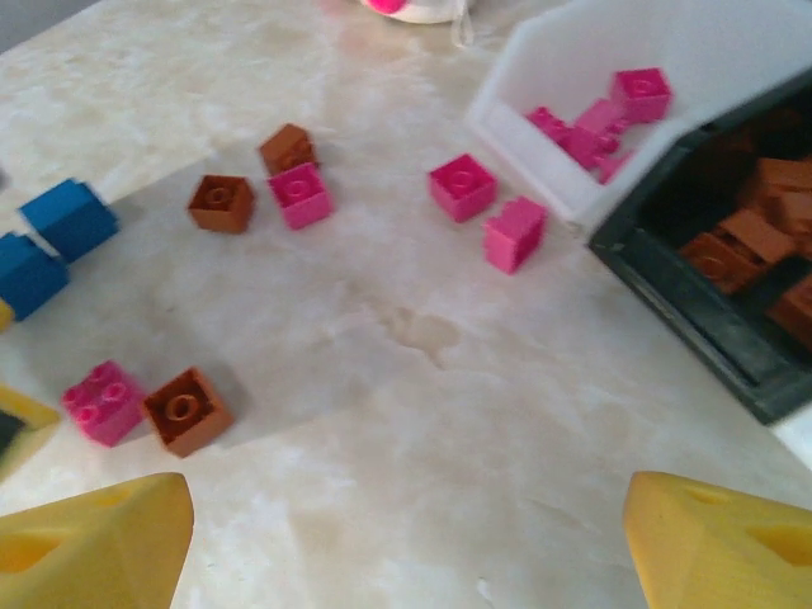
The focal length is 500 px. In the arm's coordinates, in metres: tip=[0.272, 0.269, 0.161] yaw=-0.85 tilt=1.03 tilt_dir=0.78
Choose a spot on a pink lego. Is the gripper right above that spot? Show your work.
Pink lego: pixel (103, 405)
Going straight down, the gripper lands at: (442, 574)
Offset right in the image ≈ -0.169 m
Offset up in the image ≈ 0.077 m
Image right, in the arm's axes = (cos(yaw), sin(yaw)) = (cos(-0.85), sin(-0.85)) = (0.660, -0.751)
Image up, in the arm's axes = (-sin(yaw), cos(yaw)) = (0.751, 0.660)
Move = offset right * image right + offset up * image up = -0.169 * (0.660, -0.751) + 0.077 * (0.751, 0.660) = (-0.054, 0.178) m
Goal = tip + move = (0.272, 0.269) + (-0.054, 0.178) = (0.218, 0.447) m
Length of the move = sqrt((-0.054)^2 + 0.178^2) = 0.186 m
Lined up (within 0.02 m)? 0.186 >= 0.02, so no
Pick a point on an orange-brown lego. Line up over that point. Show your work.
Orange-brown lego: pixel (187, 412)
Going straight down, the gripper lands at: (442, 574)
Offset right in the image ≈ -0.127 m
Offset up in the image ≈ 0.074 m
Image right, in the arm's axes = (cos(yaw), sin(yaw)) = (cos(-0.85), sin(-0.85)) = (0.660, -0.751)
Image up, in the arm's axes = (-sin(yaw), cos(yaw)) = (0.751, 0.660)
Move = offset right * image right + offset up * image up = -0.127 * (0.660, -0.751) + 0.074 * (0.751, 0.660) = (-0.028, 0.144) m
Goal = tip + move = (0.272, 0.269) + (-0.028, 0.144) = (0.244, 0.413) m
Length of the move = sqrt((-0.028)^2 + 0.144^2) = 0.147 m
Lined up already (within 0.02 m)? 0.147 >= 0.02, so no
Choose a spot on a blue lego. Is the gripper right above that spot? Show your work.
Blue lego: pixel (71, 218)
Going straight down, the gripper lands at: (442, 574)
Offset right in the image ≈ -0.223 m
Offset up in the image ≈ 0.199 m
Image right, in the arm's axes = (cos(yaw), sin(yaw)) = (cos(-0.85), sin(-0.85)) = (0.660, -0.751)
Image up, in the arm's axes = (-sin(yaw), cos(yaw)) = (0.751, 0.660)
Move = offset right * image right + offset up * image up = -0.223 * (0.660, -0.751) + 0.199 * (0.751, 0.660) = (0.002, 0.299) m
Goal = tip + move = (0.272, 0.269) + (0.002, 0.299) = (0.274, 0.568) m
Length of the move = sqrt(0.002^2 + 0.299^2) = 0.299 m
Lined up (within 0.02 m)? 0.299 >= 0.02, so no
